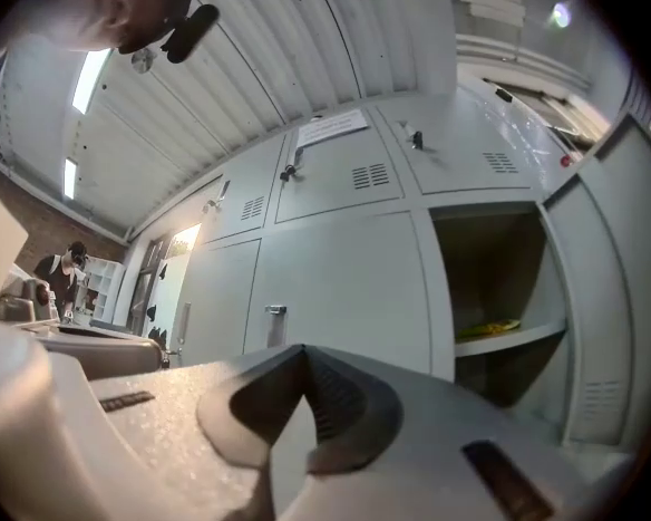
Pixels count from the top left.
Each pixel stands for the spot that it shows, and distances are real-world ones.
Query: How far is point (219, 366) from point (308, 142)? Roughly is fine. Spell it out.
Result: Fifty-five centimetres
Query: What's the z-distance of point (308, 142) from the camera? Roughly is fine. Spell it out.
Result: Forty-four centimetres
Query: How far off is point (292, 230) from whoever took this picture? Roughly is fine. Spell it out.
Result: Thirty-two centimetres
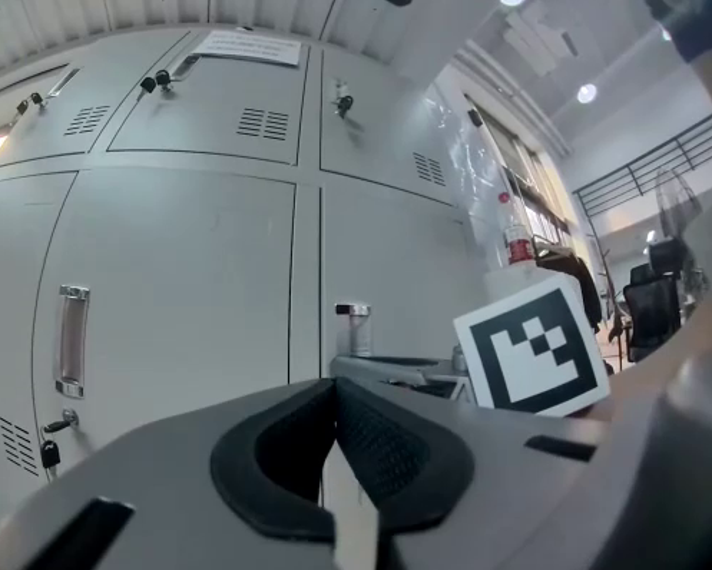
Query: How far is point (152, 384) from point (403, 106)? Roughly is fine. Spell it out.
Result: Sixty-two centimetres
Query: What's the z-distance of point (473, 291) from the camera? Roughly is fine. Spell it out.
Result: Thirty-three centimetres
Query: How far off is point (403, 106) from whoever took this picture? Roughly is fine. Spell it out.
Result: Thirty-nine centimetres
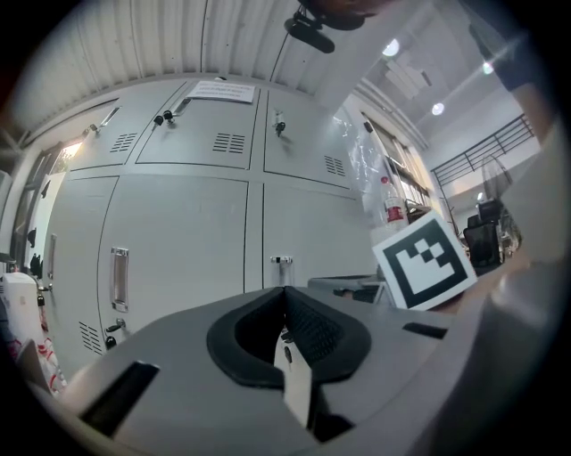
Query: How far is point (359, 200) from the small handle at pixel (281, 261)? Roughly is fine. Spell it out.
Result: Twenty-nine centimetres
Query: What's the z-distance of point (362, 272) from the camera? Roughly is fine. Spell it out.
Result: Twenty-nine centimetres
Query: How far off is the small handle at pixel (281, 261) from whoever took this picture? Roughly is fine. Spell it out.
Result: Twenty-four centimetres
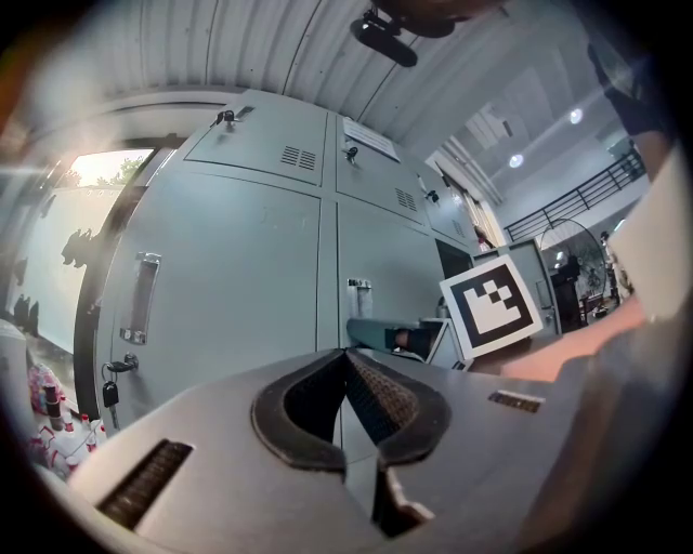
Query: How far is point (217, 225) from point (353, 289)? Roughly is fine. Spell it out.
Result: Twenty-one centimetres
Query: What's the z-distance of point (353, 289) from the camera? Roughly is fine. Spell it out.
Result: Twenty-four centimetres
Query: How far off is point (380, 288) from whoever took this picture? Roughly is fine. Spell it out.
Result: Twenty-seven centimetres
